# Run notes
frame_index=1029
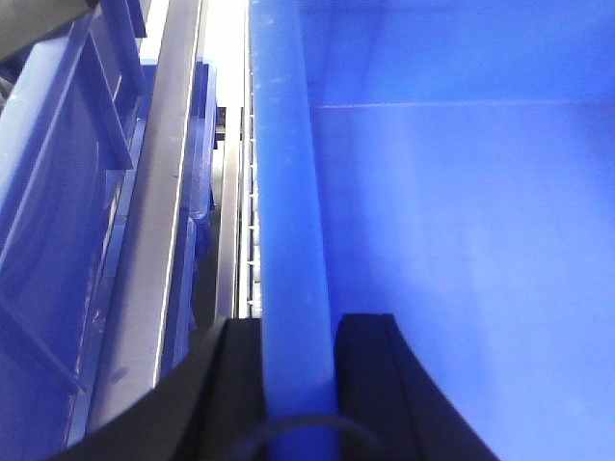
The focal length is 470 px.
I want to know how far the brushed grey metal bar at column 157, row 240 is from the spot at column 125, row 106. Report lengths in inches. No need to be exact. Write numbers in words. six inches
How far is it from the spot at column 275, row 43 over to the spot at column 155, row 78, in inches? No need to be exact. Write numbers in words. thirteen inches
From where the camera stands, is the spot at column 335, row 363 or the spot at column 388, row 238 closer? the spot at column 335, row 363
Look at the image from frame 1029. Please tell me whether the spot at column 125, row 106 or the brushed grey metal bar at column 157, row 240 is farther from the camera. the spot at column 125, row 106
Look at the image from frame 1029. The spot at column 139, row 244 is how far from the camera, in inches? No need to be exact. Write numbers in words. thirteen inches
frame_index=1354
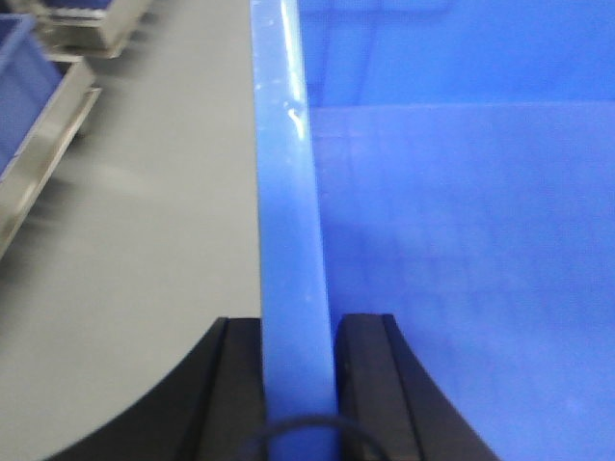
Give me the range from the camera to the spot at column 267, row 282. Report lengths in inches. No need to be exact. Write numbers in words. four inches
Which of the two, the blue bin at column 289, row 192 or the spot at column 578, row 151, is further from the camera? the spot at column 578, row 151
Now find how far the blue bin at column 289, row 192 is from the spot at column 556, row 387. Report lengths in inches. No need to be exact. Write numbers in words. nine inches
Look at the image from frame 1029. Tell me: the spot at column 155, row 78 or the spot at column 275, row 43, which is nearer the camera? the spot at column 275, row 43
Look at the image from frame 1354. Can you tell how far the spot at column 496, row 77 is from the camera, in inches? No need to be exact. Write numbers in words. thirteen inches
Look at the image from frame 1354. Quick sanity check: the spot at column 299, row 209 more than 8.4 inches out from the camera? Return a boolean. false
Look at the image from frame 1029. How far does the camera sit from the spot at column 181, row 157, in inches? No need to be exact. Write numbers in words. fifteen inches
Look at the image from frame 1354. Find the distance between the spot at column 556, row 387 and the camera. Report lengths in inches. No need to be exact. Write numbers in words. ten inches
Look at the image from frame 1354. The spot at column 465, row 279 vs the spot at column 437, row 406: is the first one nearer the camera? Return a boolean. false
